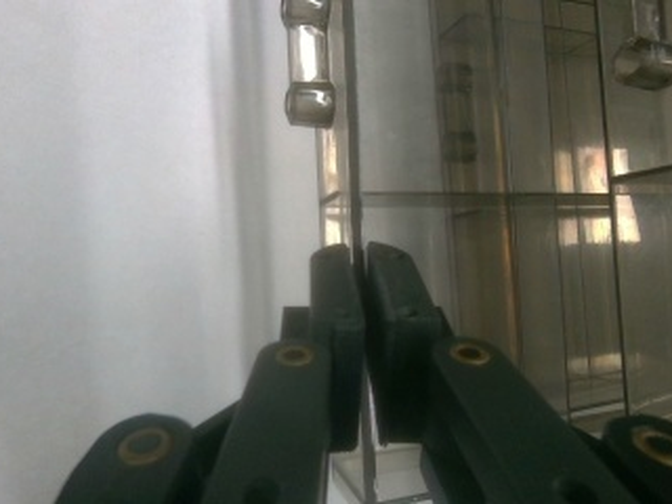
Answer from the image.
The distance between the camera and the spot at (x=38, y=141) comes out to 13.6 centimeters.
Along the optical axis, the spot at (x=397, y=80) is offset behind the spot at (x=47, y=324) by 4.9 centimeters.
The estimated distance from the spot at (x=397, y=80) to the spot at (x=3, y=78) is 13.6 centimeters.
Between the spot at (x=649, y=78) and the spot at (x=28, y=183), the one that lies farther from the camera is the spot at (x=28, y=183).
The z-distance from the camera to the spot at (x=3, y=78) is 13.3 centimeters.
Relative to the camera, the spot at (x=82, y=408) sits at a depth of 13.7 centimeters.
The 3D distance between the spot at (x=82, y=408) and the spot at (x=28, y=183) comes to 7.1 centimeters.
